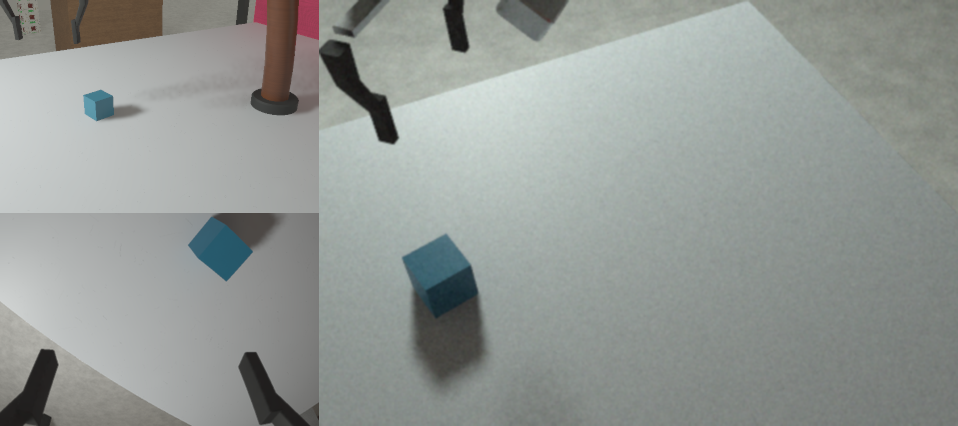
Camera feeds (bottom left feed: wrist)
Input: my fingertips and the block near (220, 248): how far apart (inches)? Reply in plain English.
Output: Around 4.9 inches, I'd say.
